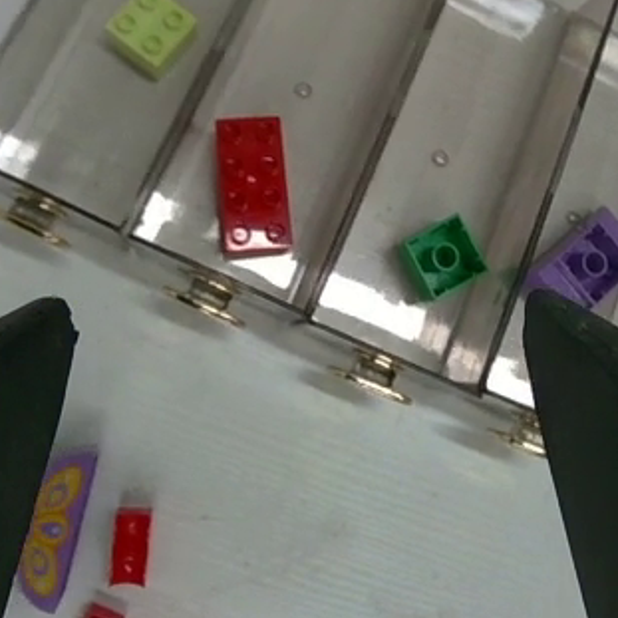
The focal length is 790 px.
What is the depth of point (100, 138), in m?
0.38
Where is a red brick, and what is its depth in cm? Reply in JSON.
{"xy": [255, 181], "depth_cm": 36.5}
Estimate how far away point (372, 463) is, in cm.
37.4
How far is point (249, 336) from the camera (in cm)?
37.4
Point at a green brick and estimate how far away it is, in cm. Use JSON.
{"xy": [440, 257], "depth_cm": 38.6}
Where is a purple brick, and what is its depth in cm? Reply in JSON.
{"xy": [583, 257], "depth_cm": 38.8}
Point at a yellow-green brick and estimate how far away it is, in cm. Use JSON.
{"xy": [152, 26], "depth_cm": 37.1}
